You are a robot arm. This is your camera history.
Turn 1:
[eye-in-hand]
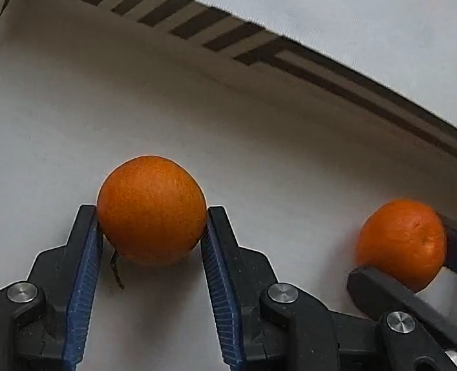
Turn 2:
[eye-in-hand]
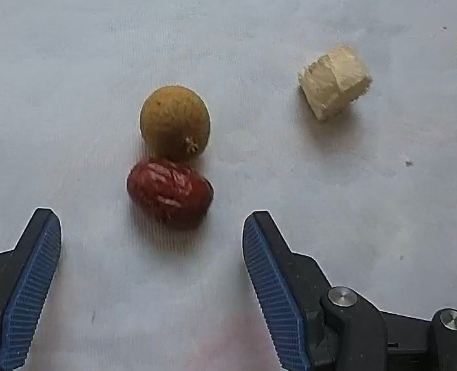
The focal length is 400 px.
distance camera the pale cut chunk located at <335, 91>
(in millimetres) 139 mm
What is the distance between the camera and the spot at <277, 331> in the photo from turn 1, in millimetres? 81 mm
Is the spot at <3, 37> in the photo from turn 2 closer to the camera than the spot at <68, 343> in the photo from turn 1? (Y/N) N
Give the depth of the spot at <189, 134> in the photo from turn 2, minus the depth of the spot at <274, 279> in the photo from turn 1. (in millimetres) 28 mm
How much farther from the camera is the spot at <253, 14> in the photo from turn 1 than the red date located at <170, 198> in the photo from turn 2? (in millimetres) 42 mm
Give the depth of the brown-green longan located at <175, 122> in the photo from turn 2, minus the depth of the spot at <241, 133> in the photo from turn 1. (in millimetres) -23 mm
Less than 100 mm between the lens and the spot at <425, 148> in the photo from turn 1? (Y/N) N
